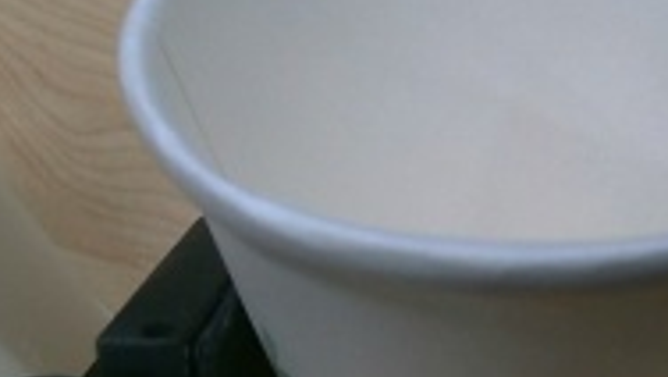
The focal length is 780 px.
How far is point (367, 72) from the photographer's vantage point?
0.083 metres

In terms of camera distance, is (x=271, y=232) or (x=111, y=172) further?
(x=111, y=172)

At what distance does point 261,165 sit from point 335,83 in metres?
0.013

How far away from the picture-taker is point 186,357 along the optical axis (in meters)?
0.069

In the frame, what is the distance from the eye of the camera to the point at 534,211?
9.2cm

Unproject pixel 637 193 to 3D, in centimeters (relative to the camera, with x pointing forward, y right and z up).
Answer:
(8.5, 3.5, -0.1)

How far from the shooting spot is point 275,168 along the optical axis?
0.078m

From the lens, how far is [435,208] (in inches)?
3.60

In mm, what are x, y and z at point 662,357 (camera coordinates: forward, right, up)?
(45, 20, -11)

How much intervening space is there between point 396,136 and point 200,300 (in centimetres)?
2.8

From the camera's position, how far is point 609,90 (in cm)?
8.3

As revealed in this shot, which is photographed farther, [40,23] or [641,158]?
[40,23]

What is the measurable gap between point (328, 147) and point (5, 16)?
21.3 centimetres

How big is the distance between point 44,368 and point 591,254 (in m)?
0.119

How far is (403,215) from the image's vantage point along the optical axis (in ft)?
0.296

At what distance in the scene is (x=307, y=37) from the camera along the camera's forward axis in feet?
0.257

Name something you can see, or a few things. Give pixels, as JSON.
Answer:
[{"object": "flower-printed paper cup", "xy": [556, 225]}]

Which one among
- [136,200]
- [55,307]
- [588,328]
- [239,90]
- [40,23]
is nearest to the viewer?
[588,328]
